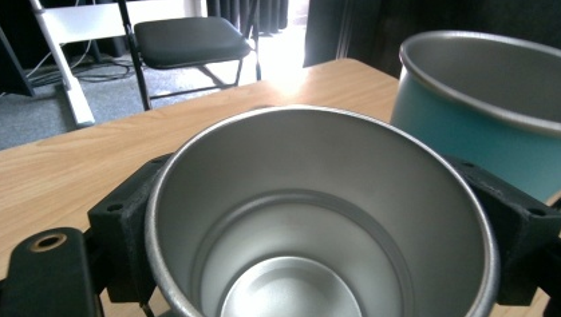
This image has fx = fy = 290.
So how far away from us is the spot at (x=261, y=50) in this picture?
206.6 cm
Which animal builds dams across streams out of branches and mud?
Beavers build dams out of branches and mud.
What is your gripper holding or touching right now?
A metal cup
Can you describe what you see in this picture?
A metal cup with a grey inside sits between black gripper fingers above a wooden table, with a teal cup to the right and a black chair on the carpet behind.
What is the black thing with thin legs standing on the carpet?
It is a chair.
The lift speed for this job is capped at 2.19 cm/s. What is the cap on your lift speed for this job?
The lift speed is capped at 2.19 cm/s.
